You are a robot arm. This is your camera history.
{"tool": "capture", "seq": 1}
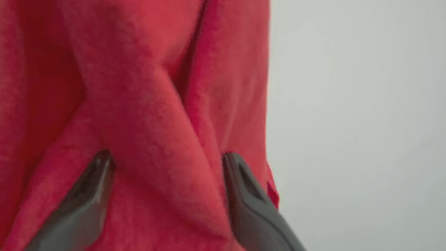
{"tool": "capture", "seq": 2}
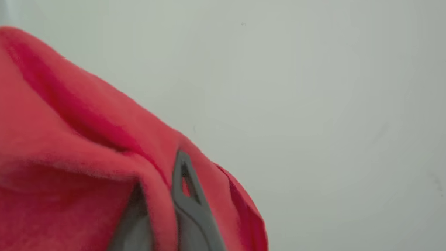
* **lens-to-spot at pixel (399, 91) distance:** 43.6 centimetres.
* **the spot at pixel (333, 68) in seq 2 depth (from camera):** 45.5 centimetres.
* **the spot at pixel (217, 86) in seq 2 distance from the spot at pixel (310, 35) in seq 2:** 16.3 centimetres.
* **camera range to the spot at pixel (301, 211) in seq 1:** 63.4 centimetres.
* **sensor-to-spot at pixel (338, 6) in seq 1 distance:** 52.1 centimetres.
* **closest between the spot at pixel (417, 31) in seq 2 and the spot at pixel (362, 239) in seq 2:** The spot at pixel (417, 31) in seq 2.
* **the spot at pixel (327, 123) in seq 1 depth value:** 57.2 centimetres.
